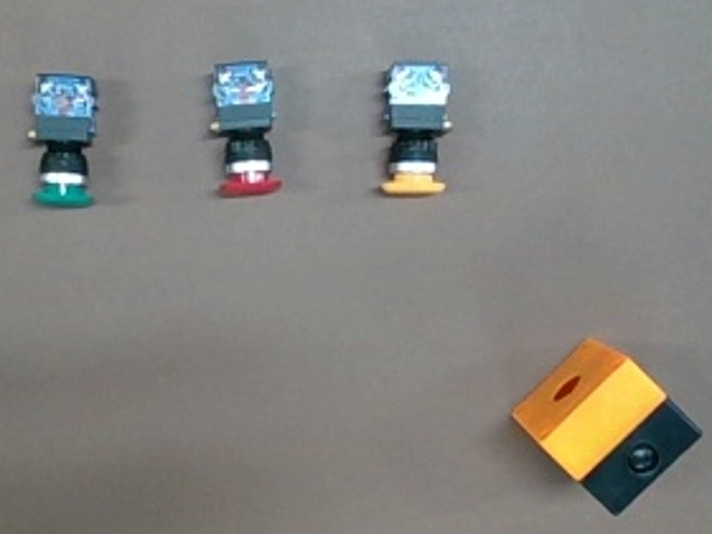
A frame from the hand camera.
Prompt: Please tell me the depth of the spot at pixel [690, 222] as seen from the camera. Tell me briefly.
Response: Somewhere near 647 millimetres.

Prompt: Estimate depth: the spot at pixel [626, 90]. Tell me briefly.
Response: Its depth is about 635 millimetres.

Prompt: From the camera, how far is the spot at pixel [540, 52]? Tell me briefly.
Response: It's about 629 millimetres away.

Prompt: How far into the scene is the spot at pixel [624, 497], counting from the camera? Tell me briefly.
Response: It's 584 millimetres away.

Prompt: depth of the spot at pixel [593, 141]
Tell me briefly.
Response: The spot at pixel [593, 141] sits about 637 millimetres away.

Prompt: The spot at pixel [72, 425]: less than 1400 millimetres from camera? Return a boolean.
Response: True

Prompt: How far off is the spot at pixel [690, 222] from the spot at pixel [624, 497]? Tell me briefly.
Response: The distance is about 183 millimetres.

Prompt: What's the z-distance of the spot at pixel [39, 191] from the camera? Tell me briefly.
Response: Estimated at 590 millimetres.

